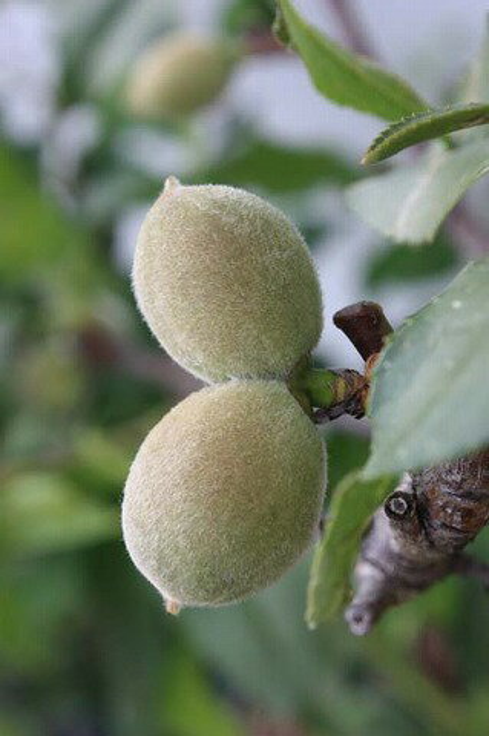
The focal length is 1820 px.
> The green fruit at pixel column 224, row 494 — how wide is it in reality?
23 millimetres
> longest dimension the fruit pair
50 millimetres
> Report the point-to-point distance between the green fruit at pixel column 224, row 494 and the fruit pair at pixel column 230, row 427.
9 millimetres
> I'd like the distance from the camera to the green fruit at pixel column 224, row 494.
215 millimetres
